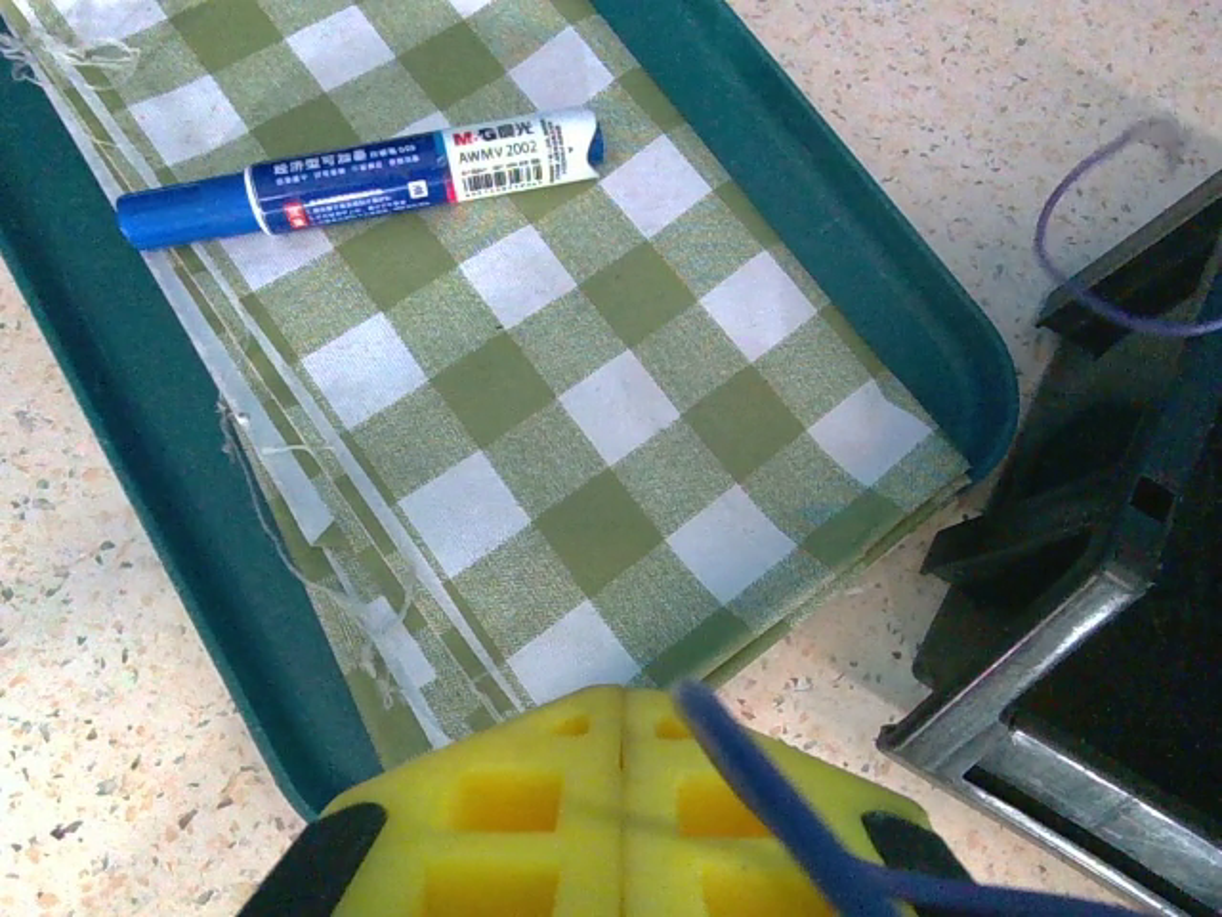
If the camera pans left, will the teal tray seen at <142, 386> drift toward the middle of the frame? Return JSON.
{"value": "yes"}
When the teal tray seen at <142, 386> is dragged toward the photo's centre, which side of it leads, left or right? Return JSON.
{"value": "right"}
